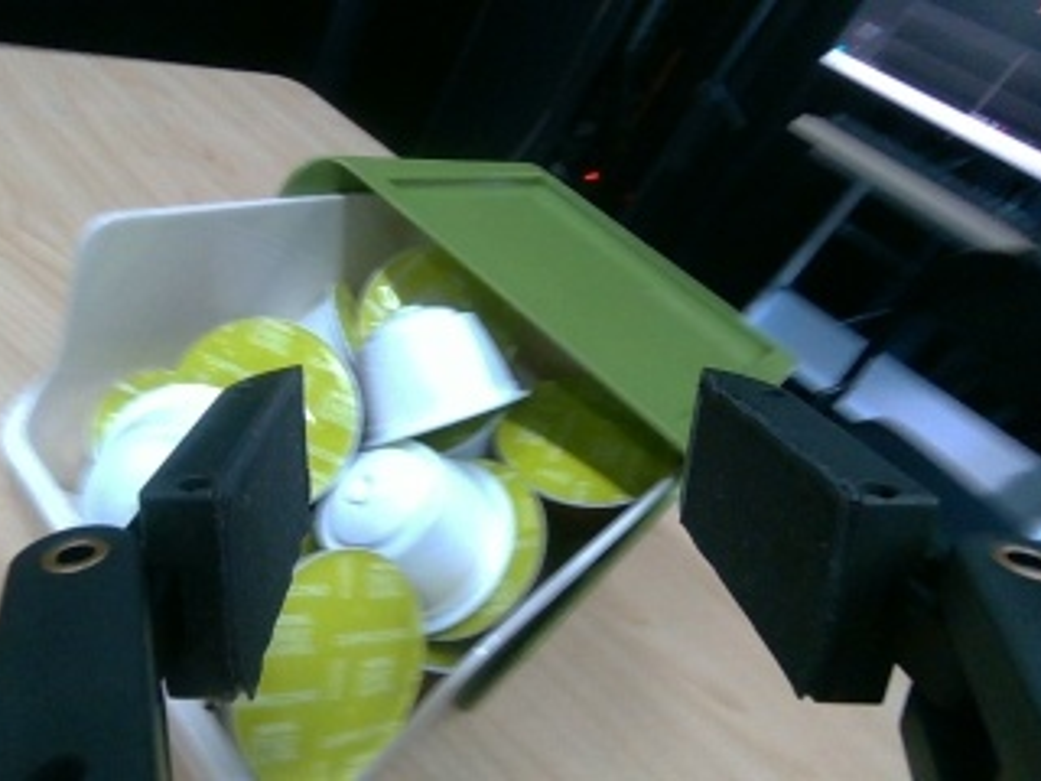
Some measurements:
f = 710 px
Which object, the capsule at pixel (424, 366) or the lid at pixel (554, 274), has more distance to the camera? Answer: The lid, I'd say.
What would you say the width of the capsule at pixel (424, 366) is, in millimeters? A rough figure will do. Answer: About 37 mm.
